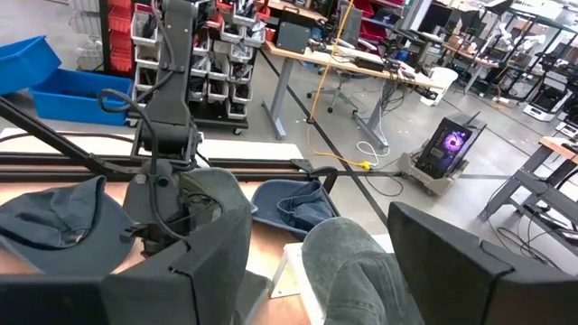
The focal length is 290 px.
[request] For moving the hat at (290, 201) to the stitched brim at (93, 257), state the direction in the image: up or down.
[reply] down
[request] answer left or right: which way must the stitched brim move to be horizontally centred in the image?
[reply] right
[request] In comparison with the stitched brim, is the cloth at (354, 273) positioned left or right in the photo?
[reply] right
